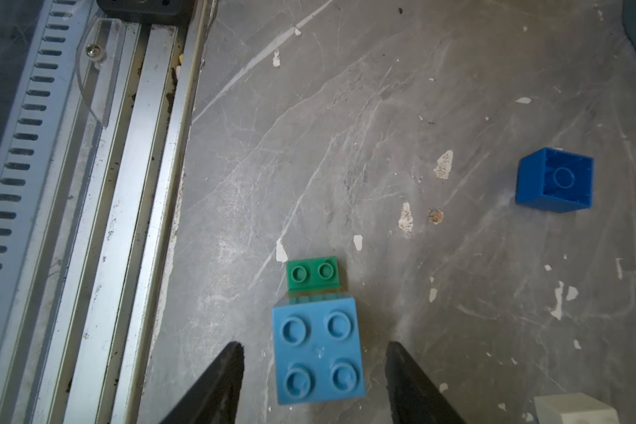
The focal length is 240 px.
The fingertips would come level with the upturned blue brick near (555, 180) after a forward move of 90 mm.
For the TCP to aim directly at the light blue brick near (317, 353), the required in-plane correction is 2 mm right and 7 mm up.
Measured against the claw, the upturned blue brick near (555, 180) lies right.
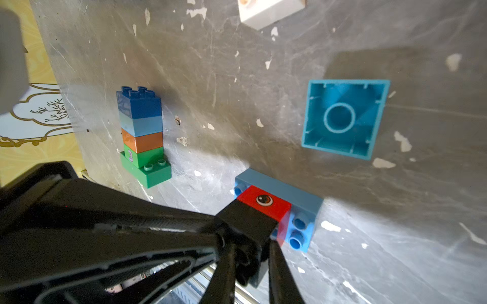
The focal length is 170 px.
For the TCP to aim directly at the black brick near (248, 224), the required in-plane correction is 1 mm left and 17 mm up.
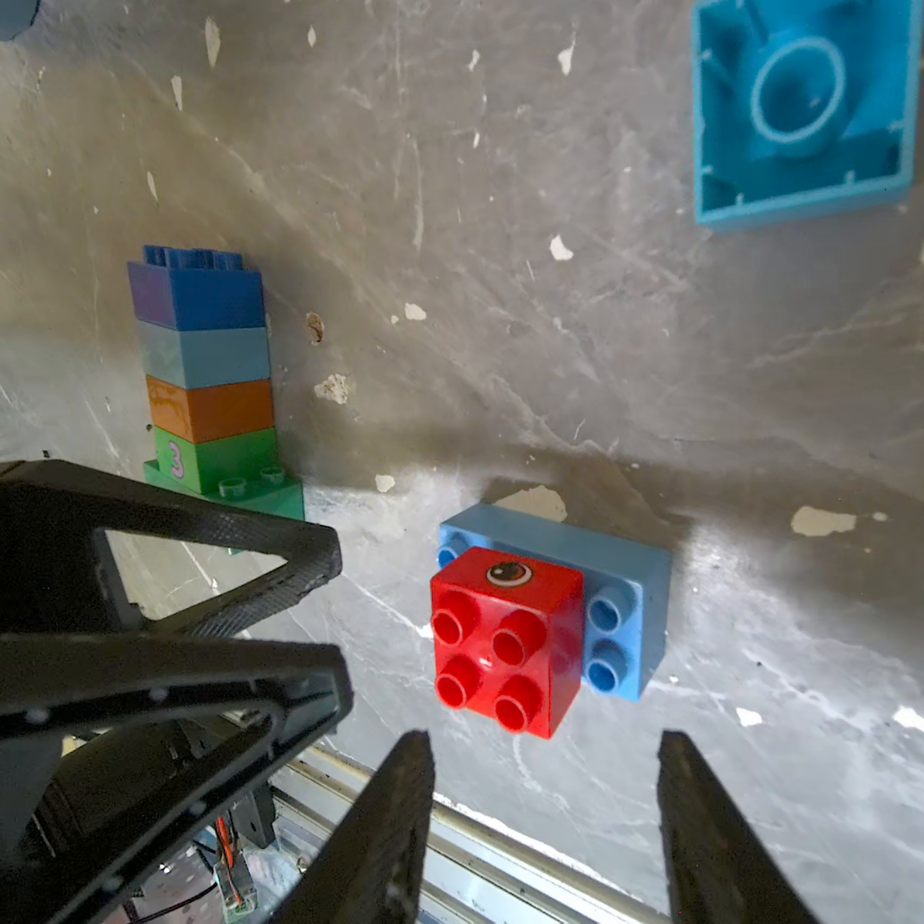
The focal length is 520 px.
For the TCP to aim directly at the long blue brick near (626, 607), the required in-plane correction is 21 mm right and 6 mm up.
